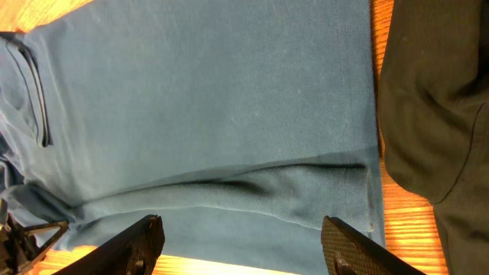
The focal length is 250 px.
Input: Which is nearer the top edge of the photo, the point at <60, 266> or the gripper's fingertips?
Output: The gripper's fingertips are closer to the top edge than the point at <60, 266>.
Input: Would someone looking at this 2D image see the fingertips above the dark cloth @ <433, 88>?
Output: No.
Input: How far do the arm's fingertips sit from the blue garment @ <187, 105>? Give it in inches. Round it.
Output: Around 8 in, I'd say.
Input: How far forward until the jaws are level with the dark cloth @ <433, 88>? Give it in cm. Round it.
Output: About 8 cm along the axis.
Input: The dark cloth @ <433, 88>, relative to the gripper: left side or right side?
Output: Going by the photo, right.
